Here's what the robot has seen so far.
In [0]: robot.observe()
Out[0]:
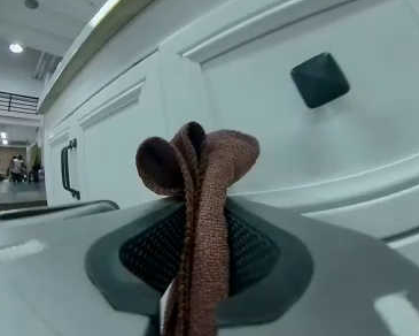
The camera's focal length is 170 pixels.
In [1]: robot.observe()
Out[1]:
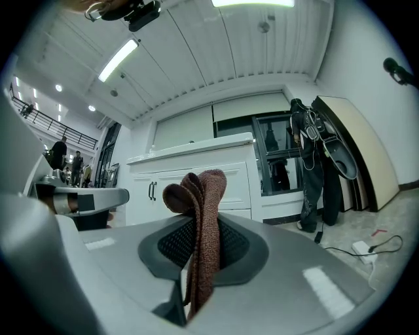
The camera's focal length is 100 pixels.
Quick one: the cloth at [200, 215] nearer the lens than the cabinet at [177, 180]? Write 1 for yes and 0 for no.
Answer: 1
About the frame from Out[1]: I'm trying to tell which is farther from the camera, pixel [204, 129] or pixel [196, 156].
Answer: Pixel [204, 129] sits farther back.
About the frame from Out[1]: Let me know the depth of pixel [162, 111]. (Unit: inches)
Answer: I'd estimate 95 in.
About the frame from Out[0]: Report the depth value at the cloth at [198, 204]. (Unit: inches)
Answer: Approximately 4 in.
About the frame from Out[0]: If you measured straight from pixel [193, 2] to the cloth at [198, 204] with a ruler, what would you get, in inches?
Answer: About 8 in apart.
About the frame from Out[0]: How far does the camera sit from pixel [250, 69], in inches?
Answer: The depth is 5 in.
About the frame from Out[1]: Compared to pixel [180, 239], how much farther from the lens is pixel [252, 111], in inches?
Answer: Pixel [252, 111] is 68 in farther back.
